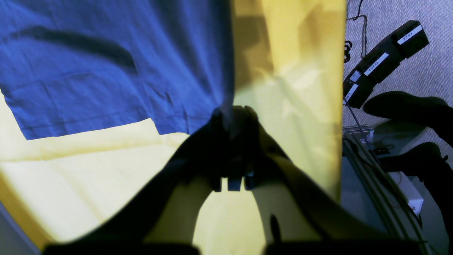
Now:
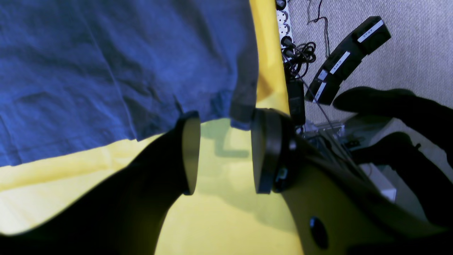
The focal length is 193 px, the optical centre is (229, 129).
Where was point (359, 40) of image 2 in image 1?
[398, 42]
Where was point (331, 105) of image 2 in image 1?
[361, 108]
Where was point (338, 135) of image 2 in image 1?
[366, 140]
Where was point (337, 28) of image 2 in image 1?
[377, 28]
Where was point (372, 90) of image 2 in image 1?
[408, 95]
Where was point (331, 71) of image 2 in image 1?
[365, 73]
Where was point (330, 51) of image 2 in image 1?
[366, 52]
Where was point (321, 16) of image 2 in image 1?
[361, 14]
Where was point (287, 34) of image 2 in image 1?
hidden
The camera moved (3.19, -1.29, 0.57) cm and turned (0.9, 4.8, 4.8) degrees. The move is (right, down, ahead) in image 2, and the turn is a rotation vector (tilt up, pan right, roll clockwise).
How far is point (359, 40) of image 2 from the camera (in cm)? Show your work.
Match in image 1: (398, 42)
Lens distortion: small
Corrected for the turn = (398, 42) rotated by (-0.9, -4.8, -4.8) degrees = (363, 39)
Parallax in x = 363 - 359 = 4 px, too small to triangulate
Depth ≈ 76.5 cm
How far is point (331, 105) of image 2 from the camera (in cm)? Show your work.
Match in image 1: (361, 108)
Lens distortion: small
Corrected for the turn = (361, 108) rotated by (-0.9, -4.8, -4.8) degrees = (336, 102)
Parallax in x = 336 - 331 = 5 px, too small to triangulate
Depth ≈ 95.0 cm
